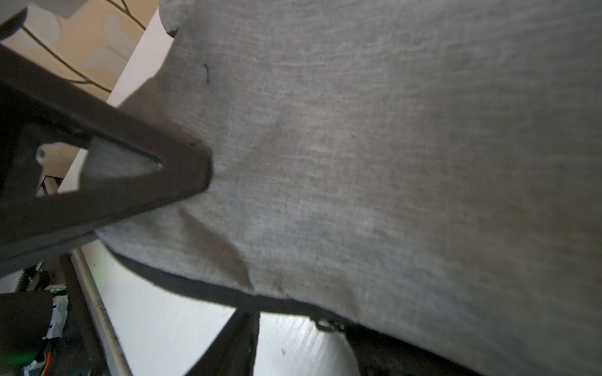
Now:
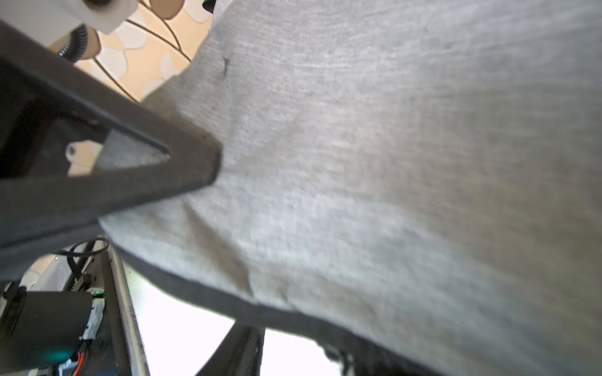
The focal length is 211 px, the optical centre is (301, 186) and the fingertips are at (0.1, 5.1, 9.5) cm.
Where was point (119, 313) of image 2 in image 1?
[86, 308]
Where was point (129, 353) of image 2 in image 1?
[103, 347]
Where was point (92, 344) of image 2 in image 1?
[59, 342]
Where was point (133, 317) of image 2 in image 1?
[103, 310]
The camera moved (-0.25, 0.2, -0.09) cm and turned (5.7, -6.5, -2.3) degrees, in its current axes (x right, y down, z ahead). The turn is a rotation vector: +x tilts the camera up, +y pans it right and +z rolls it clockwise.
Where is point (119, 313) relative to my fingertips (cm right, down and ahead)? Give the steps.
Same point in image 1: (86, 308)
Lens distortion: small
Corrected for the turn = (86, 308) rotated by (-5.7, 6.5, 2.3) degrees = (115, 315)
Parallax in x = 115 - 119 = -4 px, too small to triangulate
Depth by eye ~ 22.8 cm
Right of the camera ~ -19.7 cm
Down from the camera ~ 12.8 cm
Offset = (right, down, depth) - fingertips = (-19.7, 12.8, 22.8) - (0.1, 5.1, 9.5) = (-19.8, 7.7, 13.3) cm
Is that point where the fingertips would close? no
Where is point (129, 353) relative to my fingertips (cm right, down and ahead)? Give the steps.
Same point in image 1: (103, 347)
Lens distortion: small
Corrected for the turn = (103, 347) rotated by (-5.7, 6.5, 2.3) degrees = (125, 357)
Parallax in x = 125 - 129 = -4 px, too small to triangulate
Depth by eye ~ 19.7 cm
Right of the camera ~ -16.1 cm
Down from the camera ~ 14.6 cm
Offset = (right, down, depth) - fingertips = (-16.1, 14.6, 19.7) - (0.1, 5.1, 9.5) = (-16.2, 9.5, 10.2) cm
Is that point where the fingertips would close? no
